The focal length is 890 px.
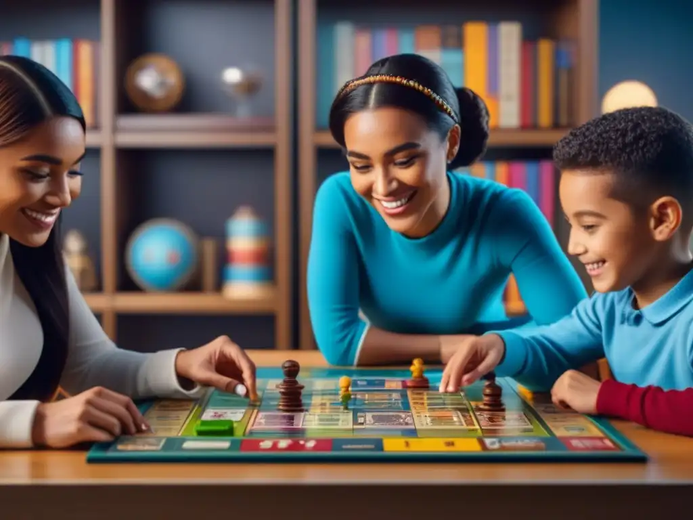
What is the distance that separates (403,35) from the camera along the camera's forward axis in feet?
8.67

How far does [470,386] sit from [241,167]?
1906 mm

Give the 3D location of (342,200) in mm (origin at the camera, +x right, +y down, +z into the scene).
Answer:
(-6, -103, 1528)

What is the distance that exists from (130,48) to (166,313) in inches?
34.9

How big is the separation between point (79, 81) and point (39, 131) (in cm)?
191

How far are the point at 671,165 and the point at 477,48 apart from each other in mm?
1706

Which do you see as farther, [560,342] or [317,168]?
[317,168]

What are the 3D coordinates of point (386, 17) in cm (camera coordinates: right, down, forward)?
(13, -79, 289)

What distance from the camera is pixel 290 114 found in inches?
107

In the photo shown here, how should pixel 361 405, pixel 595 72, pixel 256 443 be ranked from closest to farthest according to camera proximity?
1. pixel 256 443
2. pixel 361 405
3. pixel 595 72

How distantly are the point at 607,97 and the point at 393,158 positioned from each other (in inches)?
70.1

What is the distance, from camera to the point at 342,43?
8.71 feet

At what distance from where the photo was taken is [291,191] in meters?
2.75

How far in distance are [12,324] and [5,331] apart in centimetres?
2

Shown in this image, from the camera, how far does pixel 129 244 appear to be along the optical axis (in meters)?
2.76

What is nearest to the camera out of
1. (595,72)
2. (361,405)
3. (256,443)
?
(256,443)

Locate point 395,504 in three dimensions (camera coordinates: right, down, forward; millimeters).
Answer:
(44, 220, 803)

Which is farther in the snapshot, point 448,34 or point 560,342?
point 448,34

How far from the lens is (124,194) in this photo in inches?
113

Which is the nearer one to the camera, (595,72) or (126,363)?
(126,363)

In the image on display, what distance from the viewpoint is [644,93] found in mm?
2795

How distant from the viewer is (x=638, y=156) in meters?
1.04

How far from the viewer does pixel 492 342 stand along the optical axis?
1.17 metres
